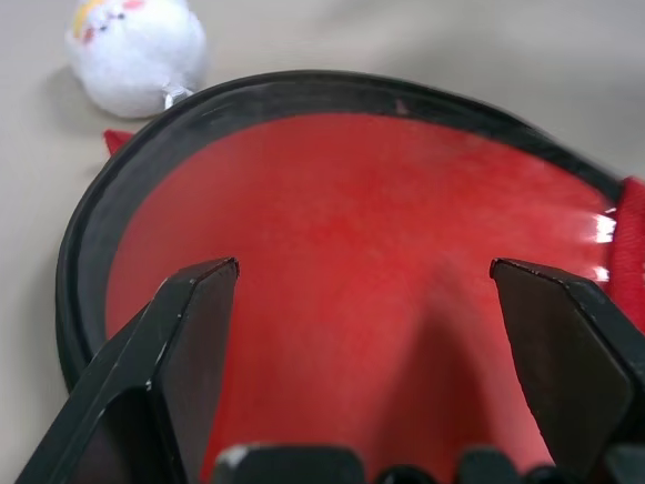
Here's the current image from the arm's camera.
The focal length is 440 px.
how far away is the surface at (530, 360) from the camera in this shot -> ~8.5 cm
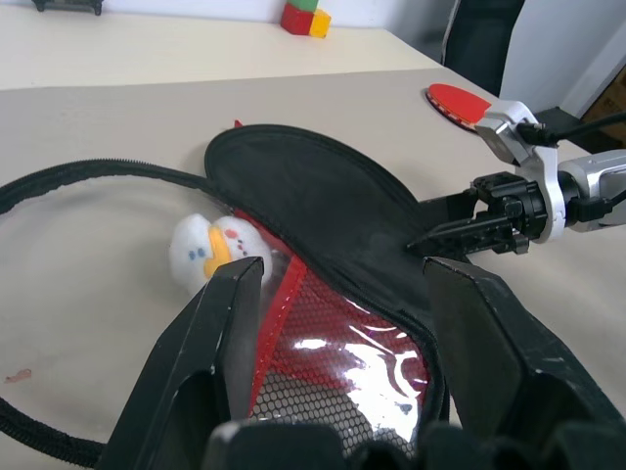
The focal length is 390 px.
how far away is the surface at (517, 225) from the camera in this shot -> ~29.6 cm
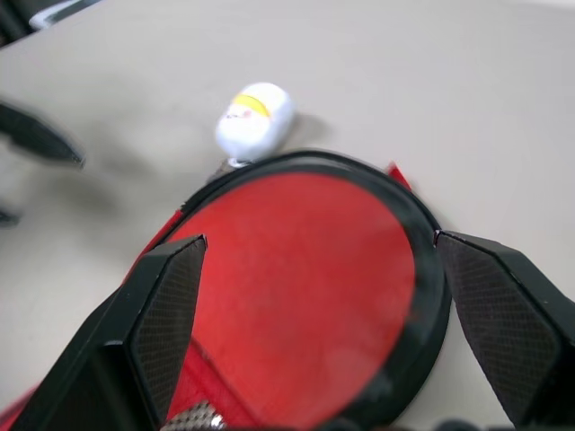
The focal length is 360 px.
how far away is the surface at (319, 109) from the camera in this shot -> ~31.0 cm
